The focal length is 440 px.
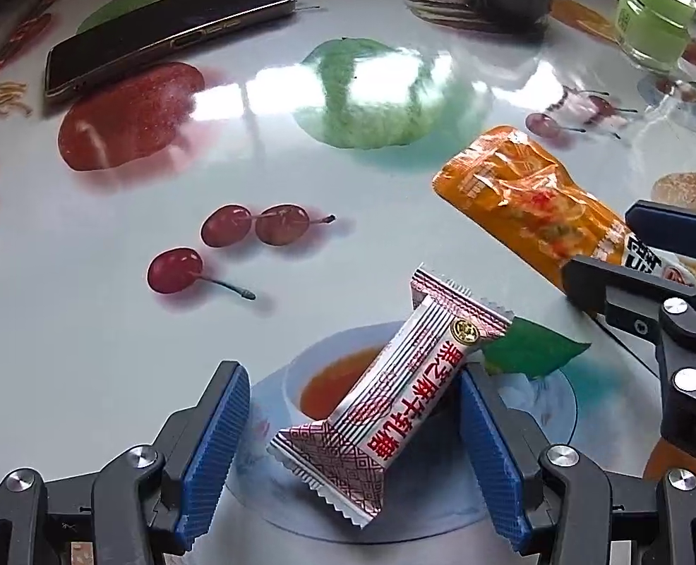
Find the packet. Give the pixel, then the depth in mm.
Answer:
[527,197], 151 mm

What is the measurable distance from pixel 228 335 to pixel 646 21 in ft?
1.05

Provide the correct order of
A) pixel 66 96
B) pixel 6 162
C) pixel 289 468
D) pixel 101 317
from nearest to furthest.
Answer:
pixel 289 468, pixel 101 317, pixel 6 162, pixel 66 96

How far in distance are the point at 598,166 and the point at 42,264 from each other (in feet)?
0.81

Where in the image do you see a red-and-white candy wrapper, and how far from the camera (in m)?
(393,388), 0.108 m

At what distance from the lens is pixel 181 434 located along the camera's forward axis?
8.6cm

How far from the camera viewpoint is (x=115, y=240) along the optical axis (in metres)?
0.15

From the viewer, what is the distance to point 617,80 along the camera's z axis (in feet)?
0.70

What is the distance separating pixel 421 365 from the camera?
0.368 ft

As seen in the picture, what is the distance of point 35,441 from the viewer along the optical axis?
4.43 inches

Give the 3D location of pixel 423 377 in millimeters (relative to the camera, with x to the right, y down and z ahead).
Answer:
(20, 25, 111)

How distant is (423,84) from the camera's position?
0.645 feet

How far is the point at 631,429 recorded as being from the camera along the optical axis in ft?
0.39

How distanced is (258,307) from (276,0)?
0.20 meters

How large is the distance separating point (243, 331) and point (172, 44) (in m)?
0.18

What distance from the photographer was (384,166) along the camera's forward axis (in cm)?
16.9

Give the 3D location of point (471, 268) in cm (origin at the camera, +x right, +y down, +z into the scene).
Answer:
(4.3, -0.5, 14.7)

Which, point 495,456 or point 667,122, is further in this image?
point 667,122

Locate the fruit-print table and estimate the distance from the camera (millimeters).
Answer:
(125,296), 140 millimeters

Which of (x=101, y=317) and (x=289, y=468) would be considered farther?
(x=101, y=317)
